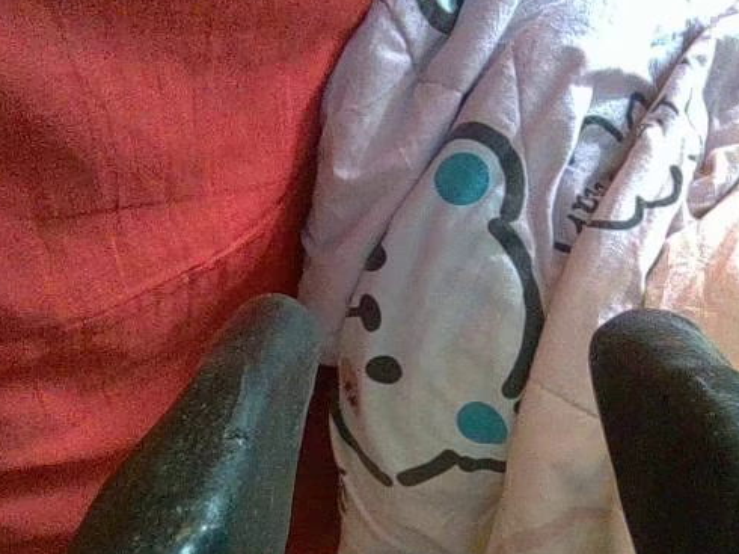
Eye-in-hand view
<question>How much greater is the camera distance to point column 602, row 237 than to point column 142, row 162, in cm?</question>
<answer>7.1</answer>
<question>what is distance of point column 9, row 520 to the camera
Answer in cm.</question>
<answer>28.5</answer>
<question>How far off is point column 686, row 53 from whoever took this picture, in cm?</question>
<answer>32.2</answer>
<question>What's the as-the-crow-flies distance from point column 39, row 513 to point column 602, row 237, in cm?</question>
<answer>30.1</answer>
